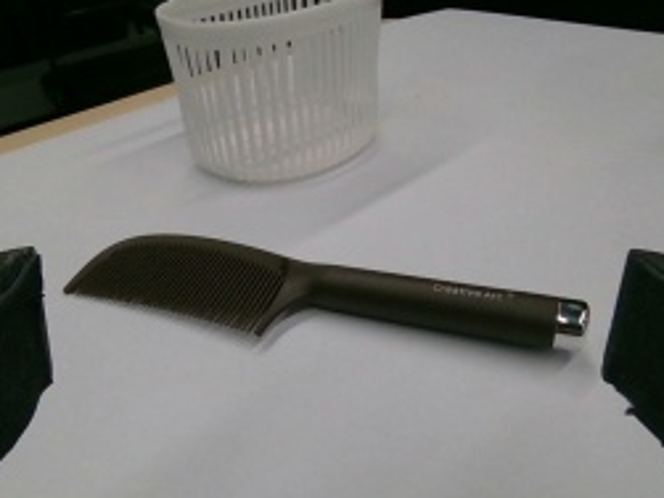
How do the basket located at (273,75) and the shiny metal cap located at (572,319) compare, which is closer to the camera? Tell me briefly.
It's the shiny metal cap.

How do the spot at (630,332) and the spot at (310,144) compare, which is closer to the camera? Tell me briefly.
It's the spot at (630,332).

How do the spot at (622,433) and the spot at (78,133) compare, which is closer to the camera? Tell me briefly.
It's the spot at (622,433).

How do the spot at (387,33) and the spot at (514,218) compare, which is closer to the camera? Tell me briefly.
It's the spot at (514,218).

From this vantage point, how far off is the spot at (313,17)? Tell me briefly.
Maybe 11.5 in.

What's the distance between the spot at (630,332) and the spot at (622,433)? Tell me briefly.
That's roughly 4.7 in.

